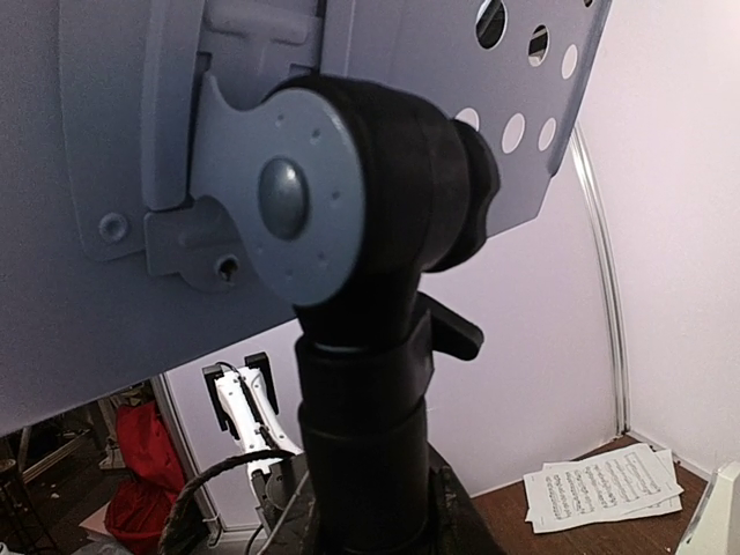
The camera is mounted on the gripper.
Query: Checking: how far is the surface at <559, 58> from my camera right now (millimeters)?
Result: approx. 161 mm
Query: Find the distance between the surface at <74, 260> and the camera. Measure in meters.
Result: approx. 0.066 m
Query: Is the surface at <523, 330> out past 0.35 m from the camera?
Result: yes
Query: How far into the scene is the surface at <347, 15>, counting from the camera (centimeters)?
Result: approx. 7.8 cm
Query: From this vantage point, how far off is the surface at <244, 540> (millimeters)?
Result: approx. 703 mm
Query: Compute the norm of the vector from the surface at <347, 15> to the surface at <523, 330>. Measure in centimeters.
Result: approx. 80.1 cm
